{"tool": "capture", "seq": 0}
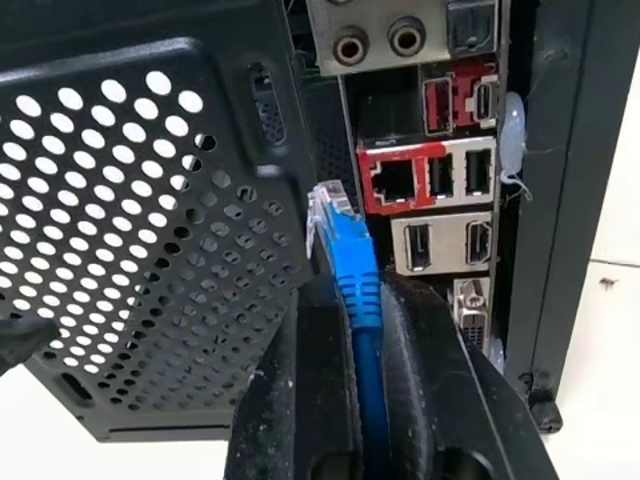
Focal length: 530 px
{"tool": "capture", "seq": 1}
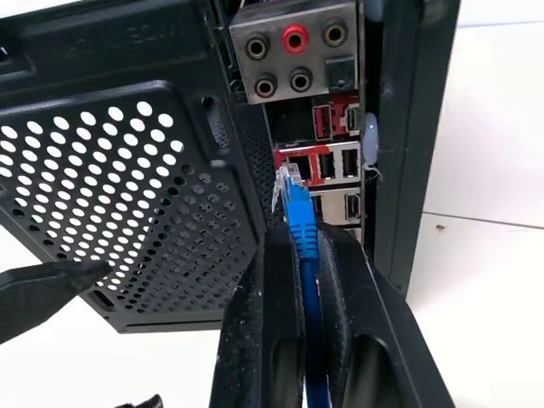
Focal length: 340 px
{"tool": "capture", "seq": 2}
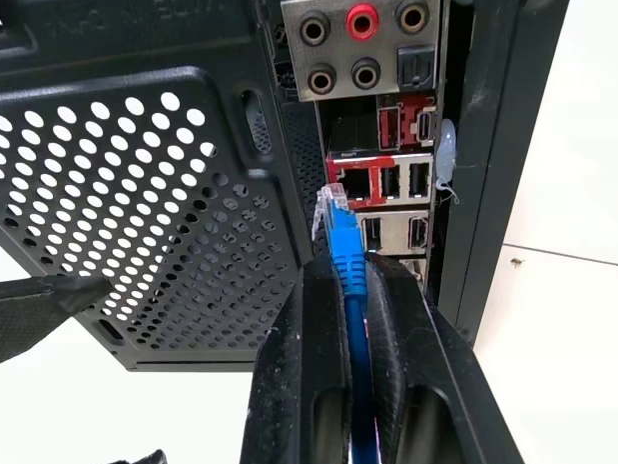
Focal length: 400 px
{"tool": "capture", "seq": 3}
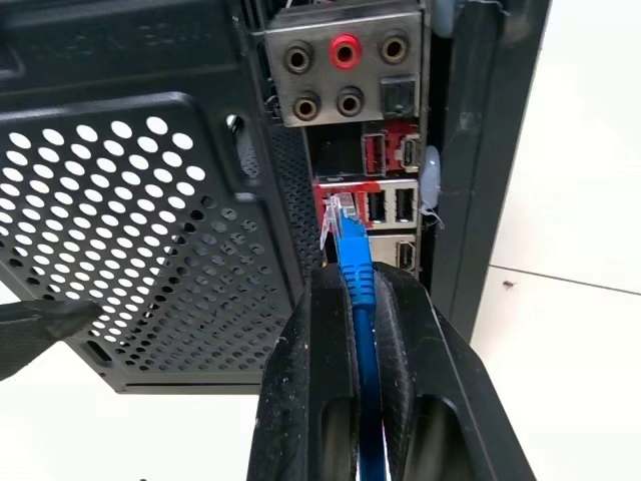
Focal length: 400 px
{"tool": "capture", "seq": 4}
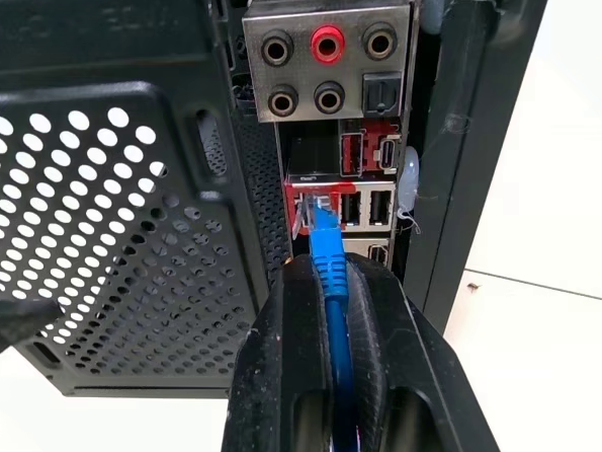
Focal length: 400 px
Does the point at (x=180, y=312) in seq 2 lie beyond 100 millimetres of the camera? yep
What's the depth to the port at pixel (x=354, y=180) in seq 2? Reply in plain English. The depth at the port at pixel (x=354, y=180) in seq 2 is 131 millimetres.
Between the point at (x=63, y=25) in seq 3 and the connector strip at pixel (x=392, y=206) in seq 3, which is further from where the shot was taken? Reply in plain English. Of the two, the connector strip at pixel (x=392, y=206) in seq 3 and the point at (x=63, y=25) in seq 3, the farther is the connector strip at pixel (x=392, y=206) in seq 3.
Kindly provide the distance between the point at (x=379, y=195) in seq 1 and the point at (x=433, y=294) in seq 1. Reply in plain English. The straight-line distance between the point at (x=379, y=195) in seq 1 and the point at (x=433, y=294) in seq 1 is 108 millimetres.
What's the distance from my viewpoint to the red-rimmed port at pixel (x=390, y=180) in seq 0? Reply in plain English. The z-distance from the camera to the red-rimmed port at pixel (x=390, y=180) in seq 0 is 136 millimetres.
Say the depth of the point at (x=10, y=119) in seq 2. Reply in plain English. The photo places the point at (x=10, y=119) in seq 2 at a depth of 113 millimetres.
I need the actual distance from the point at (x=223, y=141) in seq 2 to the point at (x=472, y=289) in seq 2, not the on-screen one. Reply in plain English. Measured in 3D, the distance from the point at (x=223, y=141) in seq 2 to the point at (x=472, y=289) in seq 2 is 114 millimetres.
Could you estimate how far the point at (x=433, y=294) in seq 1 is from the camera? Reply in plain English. Looking through the camera, the point at (x=433, y=294) in seq 1 is about 208 millimetres away.
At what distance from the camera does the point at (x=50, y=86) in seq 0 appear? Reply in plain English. As far as I can tell, the point at (x=50, y=86) in seq 0 is 113 millimetres from the camera.
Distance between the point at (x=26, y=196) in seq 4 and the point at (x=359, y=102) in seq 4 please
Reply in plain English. The Euclidean distance from the point at (x=26, y=196) in seq 4 to the point at (x=359, y=102) in seq 4 measures 100 millimetres.
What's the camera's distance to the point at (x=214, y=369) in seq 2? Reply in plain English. The camera is separated from the point at (x=214, y=369) in seq 2 by 220 millimetres.
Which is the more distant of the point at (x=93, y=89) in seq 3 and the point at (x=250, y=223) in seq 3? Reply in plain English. Of the point at (x=93, y=89) in seq 3 and the point at (x=250, y=223) in seq 3, the more distant from the viewpoint is the point at (x=250, y=223) in seq 3.
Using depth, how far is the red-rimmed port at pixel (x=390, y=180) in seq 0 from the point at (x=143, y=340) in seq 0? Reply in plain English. As the crow flies, the red-rimmed port at pixel (x=390, y=180) in seq 0 to the point at (x=143, y=340) in seq 0 is 101 millimetres.
